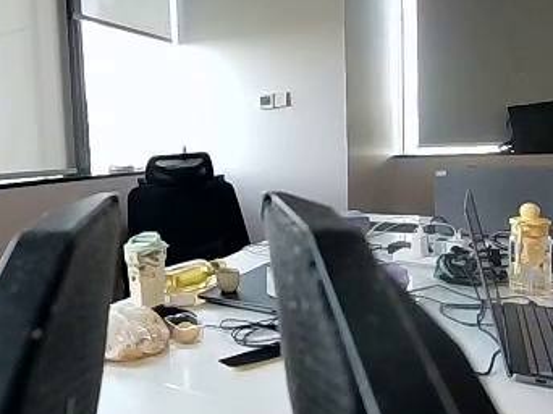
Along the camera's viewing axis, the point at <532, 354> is twenty-nine inches out.
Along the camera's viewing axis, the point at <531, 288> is forty inches out.
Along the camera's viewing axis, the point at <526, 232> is forty-one inches out.
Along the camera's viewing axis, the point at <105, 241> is three inches out.
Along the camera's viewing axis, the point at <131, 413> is twenty-three inches out.
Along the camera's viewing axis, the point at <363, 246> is three inches out.
